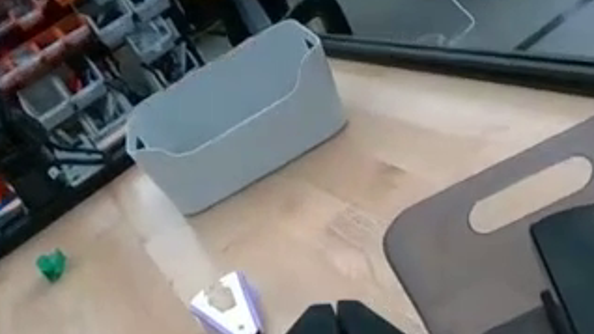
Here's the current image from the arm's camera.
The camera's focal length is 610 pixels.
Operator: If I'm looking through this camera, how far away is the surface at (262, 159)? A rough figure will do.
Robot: 54 centimetres.
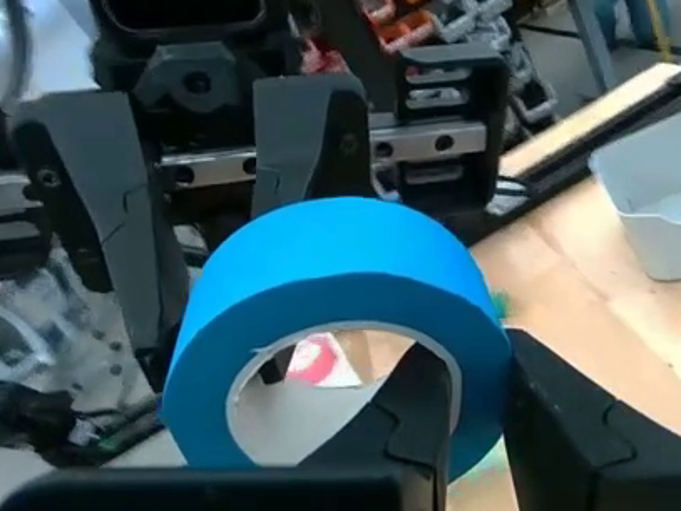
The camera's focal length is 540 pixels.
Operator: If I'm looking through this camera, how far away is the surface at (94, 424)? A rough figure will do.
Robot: 79 centimetres.
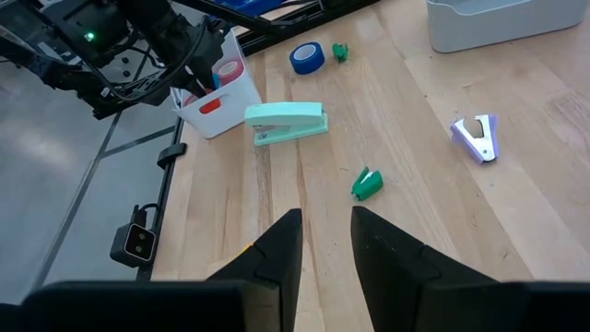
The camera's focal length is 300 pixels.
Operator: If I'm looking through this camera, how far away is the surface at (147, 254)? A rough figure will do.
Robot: 40 centimetres.
